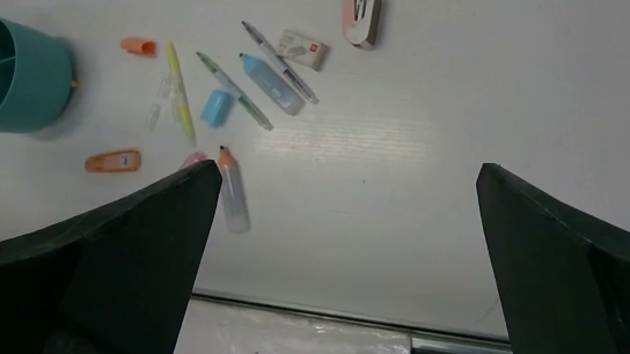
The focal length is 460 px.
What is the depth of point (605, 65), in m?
0.428
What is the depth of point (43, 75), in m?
0.576
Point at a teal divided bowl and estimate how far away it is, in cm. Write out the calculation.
Pixel: (27, 66)
Edge pixels: (27, 27), (27, 131)
Size in the image = 131 - 27 = 104 px
True size ~ 13.6 cm
Distance = focal length * true size / size in the image = 460 * 13.6 / 104 = 60.2 cm
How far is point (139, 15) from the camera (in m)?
0.616
